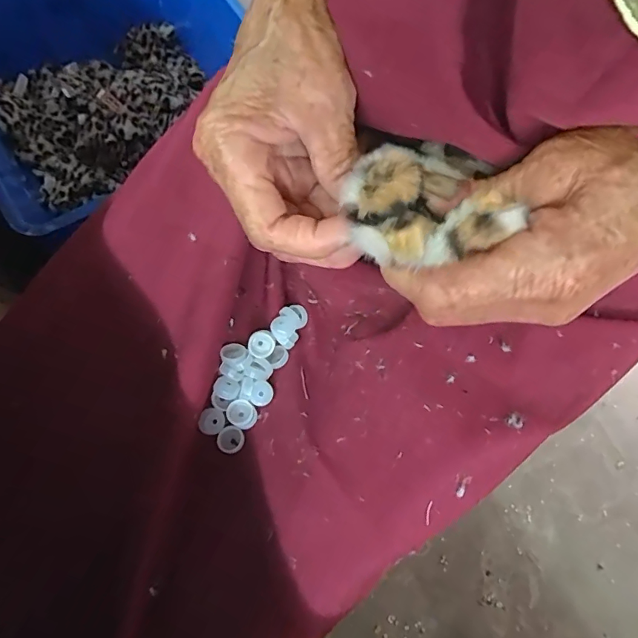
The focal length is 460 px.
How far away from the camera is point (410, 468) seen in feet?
0.81

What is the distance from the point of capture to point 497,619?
807 mm

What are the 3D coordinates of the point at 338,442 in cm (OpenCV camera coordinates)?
(1.1, 6.9, 25.9)

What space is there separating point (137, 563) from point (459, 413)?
7.56 inches

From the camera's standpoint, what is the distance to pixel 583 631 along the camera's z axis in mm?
828

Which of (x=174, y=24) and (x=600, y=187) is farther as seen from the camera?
(x=174, y=24)

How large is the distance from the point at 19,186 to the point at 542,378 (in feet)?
3.31

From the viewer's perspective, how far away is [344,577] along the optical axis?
23.9 centimetres

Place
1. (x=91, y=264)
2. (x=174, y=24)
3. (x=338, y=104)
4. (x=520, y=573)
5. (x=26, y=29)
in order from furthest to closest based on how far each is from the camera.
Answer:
1. (x=174, y=24)
2. (x=26, y=29)
3. (x=520, y=573)
4. (x=91, y=264)
5. (x=338, y=104)

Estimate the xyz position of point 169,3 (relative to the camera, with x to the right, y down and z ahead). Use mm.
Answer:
(-332, -699, 1025)

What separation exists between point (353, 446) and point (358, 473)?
1.5 cm

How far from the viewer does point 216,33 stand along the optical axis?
1.02 metres

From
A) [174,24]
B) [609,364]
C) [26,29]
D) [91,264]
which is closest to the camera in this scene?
[609,364]

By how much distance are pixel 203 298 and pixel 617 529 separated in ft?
3.18

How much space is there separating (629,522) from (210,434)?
0.95 metres

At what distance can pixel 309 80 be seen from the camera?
0.18m

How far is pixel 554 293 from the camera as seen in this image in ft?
0.53

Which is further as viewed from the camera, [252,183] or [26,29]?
[26,29]

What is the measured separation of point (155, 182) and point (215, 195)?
0.04 metres

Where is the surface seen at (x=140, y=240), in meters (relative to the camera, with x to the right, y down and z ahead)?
(-0.114, -0.050, 0.297)

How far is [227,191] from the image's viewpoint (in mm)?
192

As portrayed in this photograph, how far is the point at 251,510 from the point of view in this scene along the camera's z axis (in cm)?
28.1

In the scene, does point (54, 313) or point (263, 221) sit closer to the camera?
point (263, 221)
